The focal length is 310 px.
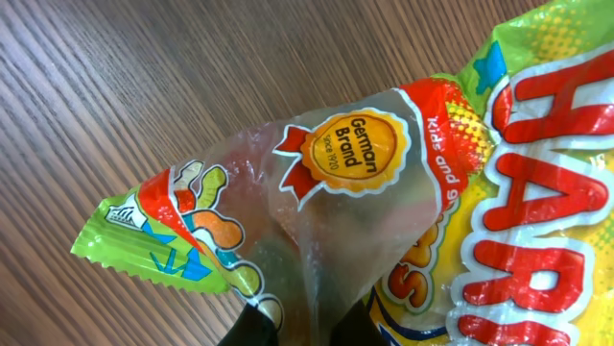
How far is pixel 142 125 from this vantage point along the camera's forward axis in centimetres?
15.1

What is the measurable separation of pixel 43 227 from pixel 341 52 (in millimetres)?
180

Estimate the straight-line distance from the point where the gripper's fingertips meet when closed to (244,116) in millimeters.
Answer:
87

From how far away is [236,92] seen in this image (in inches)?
5.79

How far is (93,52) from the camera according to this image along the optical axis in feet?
0.46

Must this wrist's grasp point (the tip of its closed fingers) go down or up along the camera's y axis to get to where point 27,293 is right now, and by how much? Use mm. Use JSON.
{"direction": "down", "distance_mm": 35}

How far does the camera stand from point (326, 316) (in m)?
0.07

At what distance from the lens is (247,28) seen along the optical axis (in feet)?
0.46

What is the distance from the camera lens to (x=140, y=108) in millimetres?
149

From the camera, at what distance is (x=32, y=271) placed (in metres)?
0.17

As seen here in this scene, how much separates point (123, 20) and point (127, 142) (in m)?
0.06

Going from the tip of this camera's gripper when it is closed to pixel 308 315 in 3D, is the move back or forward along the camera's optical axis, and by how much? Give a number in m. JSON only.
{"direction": "back", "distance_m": 0.030}

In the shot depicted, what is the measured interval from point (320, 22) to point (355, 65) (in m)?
0.03

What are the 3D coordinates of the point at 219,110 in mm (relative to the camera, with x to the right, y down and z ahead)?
(-43, -30, 149)

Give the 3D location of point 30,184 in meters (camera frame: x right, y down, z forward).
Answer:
(-0.144, 0.005, 0.159)

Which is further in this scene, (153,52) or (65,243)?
(65,243)

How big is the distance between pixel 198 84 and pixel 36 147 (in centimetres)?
8.9

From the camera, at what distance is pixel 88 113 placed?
0.15 metres

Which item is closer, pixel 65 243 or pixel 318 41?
pixel 318 41

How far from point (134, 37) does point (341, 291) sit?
0.14m

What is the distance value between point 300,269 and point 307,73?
102 millimetres

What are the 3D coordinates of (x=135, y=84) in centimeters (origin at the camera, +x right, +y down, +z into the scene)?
(-8.1, -4.2, 14.5)

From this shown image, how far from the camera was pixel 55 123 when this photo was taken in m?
0.15

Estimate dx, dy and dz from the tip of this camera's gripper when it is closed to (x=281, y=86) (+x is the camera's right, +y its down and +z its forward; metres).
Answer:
(-0.012, -0.075, 0.051)
